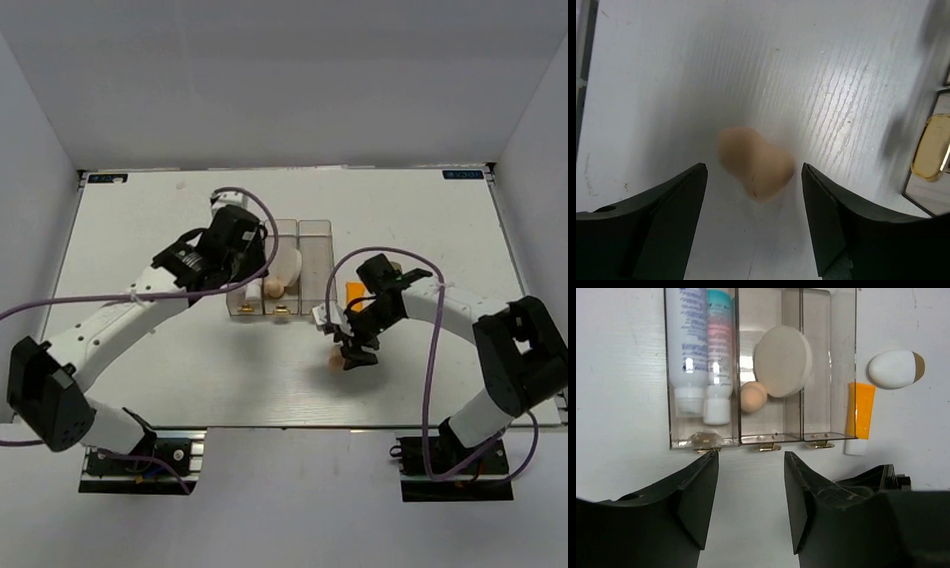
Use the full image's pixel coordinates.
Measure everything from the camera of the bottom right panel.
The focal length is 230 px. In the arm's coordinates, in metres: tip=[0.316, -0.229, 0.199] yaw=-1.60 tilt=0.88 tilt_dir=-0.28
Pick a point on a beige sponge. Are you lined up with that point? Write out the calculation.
Beige sponge: at (753, 397)
Where the gripper would land, going straight down: (721, 439)
Gap right in the picture: about 0.038 m
Gap up in the picture: about 0.051 m
Picture right, in the arm's axes = (cos(yaw), sin(yaw)) = (cos(-1.60), sin(-1.60)) = (-0.029, -1.000)
Picture up, in the arm's axes = (-sin(yaw), cos(yaw)) = (1.000, -0.029)
Move = gap right * picture right + gap up * picture up = 0.038 * (-0.029, -1.000) + 0.051 * (1.000, -0.029) = (0.050, -0.039) m
Goal = tip + move = (0.316, -0.229) + (0.050, -0.039) = (0.366, -0.268) m
Length of the move = sqrt(0.050^2 + (-0.039)^2) = 0.063 m
Lined up (within 0.02 m)? 0.063 >= 0.02, so no
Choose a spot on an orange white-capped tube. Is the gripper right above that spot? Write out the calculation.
Orange white-capped tube: at (860, 417)
Where the gripper would land, going straight down: (721, 439)
Gap right in the picture: about 0.219 m
Gap up in the picture: about 0.027 m
Picture right, in the arm's axes = (cos(yaw), sin(yaw)) = (cos(-1.60), sin(-1.60)) = (-0.029, -1.000)
Picture up, in the arm's axes = (-sin(yaw), cos(yaw)) = (1.000, -0.029)
Move = gap right * picture right + gap up * picture up = 0.219 * (-0.029, -1.000) + 0.027 * (1.000, -0.029) = (0.021, -0.220) m
Goal = tip + move = (0.316, -0.229) + (0.021, -0.220) = (0.337, -0.449) m
Length of the move = sqrt(0.021^2 + (-0.220)^2) = 0.221 m
Lined up (within 0.02 m)? 0.221 >= 0.02, so no
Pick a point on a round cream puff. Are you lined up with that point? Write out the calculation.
Round cream puff: at (782, 361)
Where the gripper would land, going straight down: (721, 439)
Gap right in the picture: about 0.073 m
Gap up in the picture: about 0.097 m
Picture right, in the arm's axes = (cos(yaw), sin(yaw)) = (cos(-1.60), sin(-1.60)) = (-0.029, -1.000)
Picture up, in the arm's axes = (-sin(yaw), cos(yaw)) = (1.000, -0.029)
Move = gap right * picture right + gap up * picture up = 0.073 * (-0.029, -1.000) + 0.097 * (1.000, -0.029) = (0.095, -0.076) m
Goal = tip + move = (0.316, -0.229) + (0.095, -0.076) = (0.411, -0.305) m
Length of the move = sqrt(0.095^2 + (-0.076)^2) = 0.122 m
Lined up (within 0.02 m)? 0.122 >= 0.02, so no
